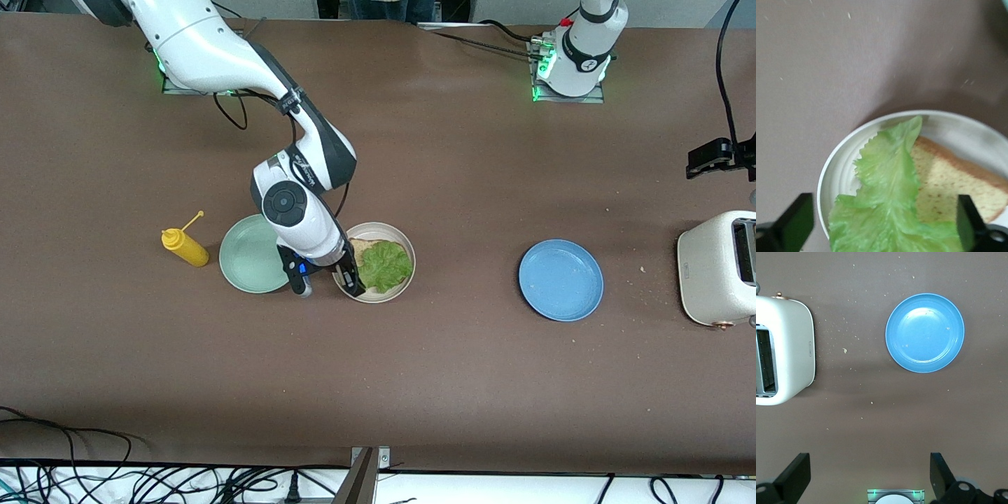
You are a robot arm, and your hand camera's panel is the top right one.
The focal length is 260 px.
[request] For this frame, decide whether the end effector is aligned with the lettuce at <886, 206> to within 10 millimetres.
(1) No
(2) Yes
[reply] (1)
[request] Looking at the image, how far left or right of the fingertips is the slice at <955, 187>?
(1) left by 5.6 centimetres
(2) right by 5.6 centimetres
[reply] (2)
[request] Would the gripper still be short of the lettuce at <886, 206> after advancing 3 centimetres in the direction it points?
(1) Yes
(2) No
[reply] (1)
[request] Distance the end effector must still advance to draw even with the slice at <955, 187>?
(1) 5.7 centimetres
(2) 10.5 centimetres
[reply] (1)
